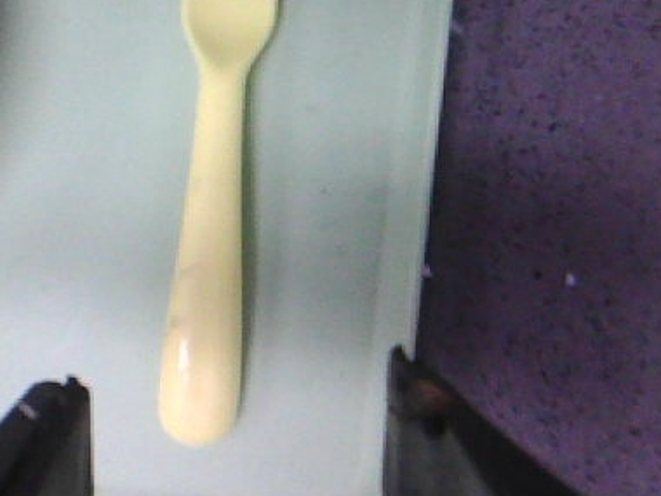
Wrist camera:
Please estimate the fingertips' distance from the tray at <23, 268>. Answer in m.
0.134 m
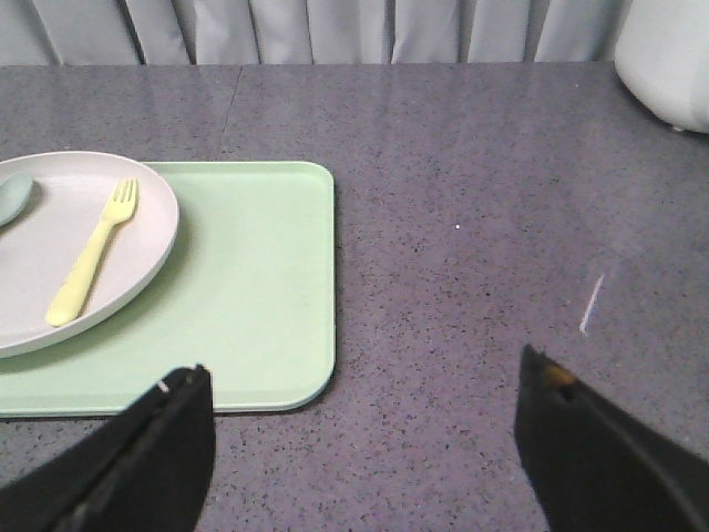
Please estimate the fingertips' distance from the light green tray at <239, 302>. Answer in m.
0.301 m
